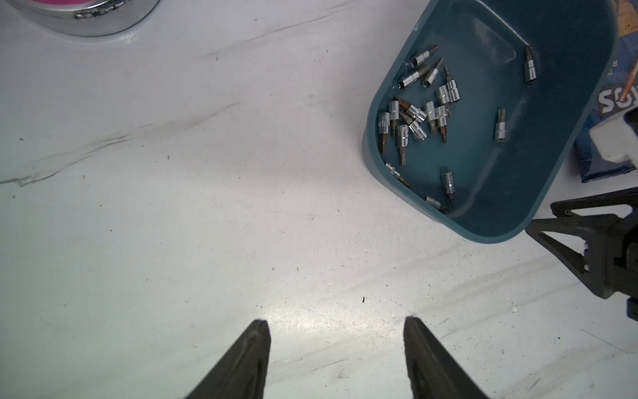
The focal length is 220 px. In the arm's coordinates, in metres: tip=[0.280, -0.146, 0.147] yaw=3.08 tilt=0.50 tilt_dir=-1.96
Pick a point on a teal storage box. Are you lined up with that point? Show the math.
Teal storage box: pixel (552, 103)
Where the gripper would land: (303, 252)
Error right in the picture ~ 0.256 m
Error up in the picture ~ 0.143 m
Picture right, in the arm's axes = (cos(yaw), sin(yaw)) = (cos(3.08), sin(3.08)) = (-0.998, 0.062)
Picture up, in the arm's axes = (-sin(yaw), cos(yaw)) = (-0.062, -0.998)
Move = error right * picture right + error up * picture up = 0.256 * (-0.998, 0.062) + 0.143 * (-0.062, -0.998) = (-0.264, -0.127) m
Target = tip + move = (0.280, -0.146) + (-0.264, -0.127) = (0.016, -0.273) m
Length of the move = sqrt((-0.264)**2 + (-0.127)**2) = 0.293 m
Lined up (within 0.02 m)? 0.293 >= 0.02, so no
